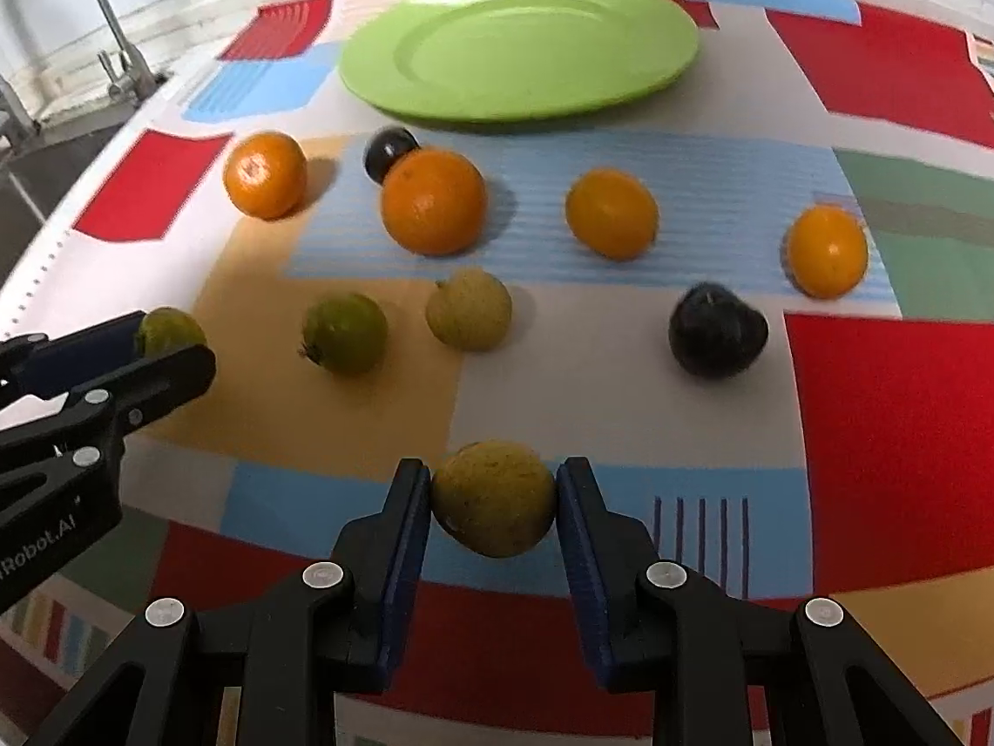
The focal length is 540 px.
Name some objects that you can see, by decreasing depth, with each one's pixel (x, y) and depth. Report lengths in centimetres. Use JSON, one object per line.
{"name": "dark purple fruit", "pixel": [385, 148], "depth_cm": 21.9}
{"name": "orange fruit", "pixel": [265, 175], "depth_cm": 21.0}
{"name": "orange fruit", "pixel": [434, 201], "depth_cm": 18.1}
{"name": "orange fruit", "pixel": [610, 211], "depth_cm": 17.6}
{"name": "orange fruit", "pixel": [827, 252], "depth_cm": 15.6}
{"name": "dark purple fruit", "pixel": [713, 333], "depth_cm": 14.6}

